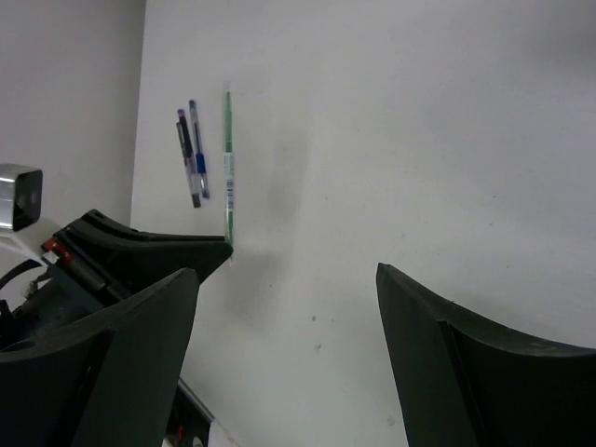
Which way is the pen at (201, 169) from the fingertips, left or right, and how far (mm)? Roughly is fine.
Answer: 128 millimetres left
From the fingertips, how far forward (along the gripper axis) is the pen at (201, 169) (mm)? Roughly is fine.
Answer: About 303 millimetres
